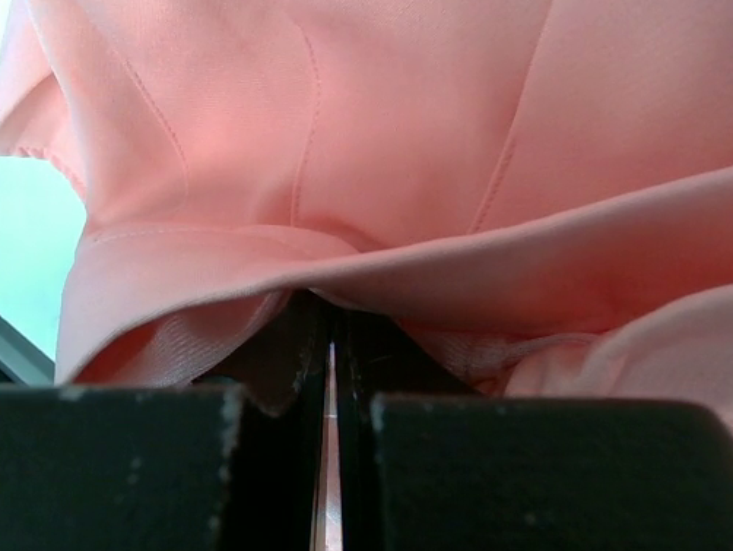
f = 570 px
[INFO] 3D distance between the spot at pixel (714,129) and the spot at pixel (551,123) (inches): 1
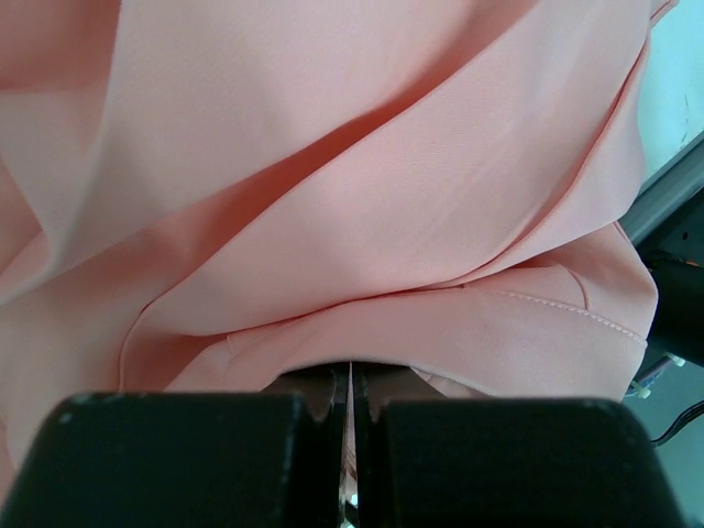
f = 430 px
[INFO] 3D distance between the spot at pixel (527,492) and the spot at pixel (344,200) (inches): 4
